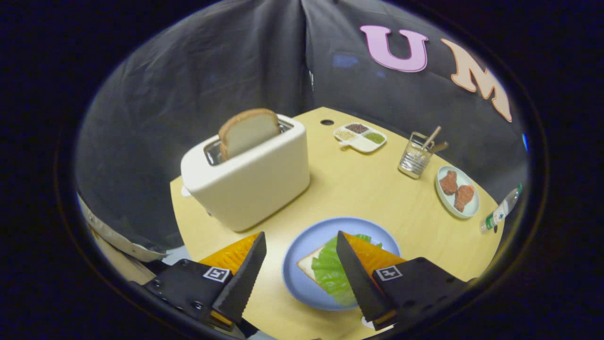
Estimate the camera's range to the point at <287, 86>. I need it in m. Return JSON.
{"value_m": 0.659}

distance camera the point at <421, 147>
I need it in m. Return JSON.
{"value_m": 0.329}

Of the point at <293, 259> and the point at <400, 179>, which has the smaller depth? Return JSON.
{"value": "point at <293, 259>"}

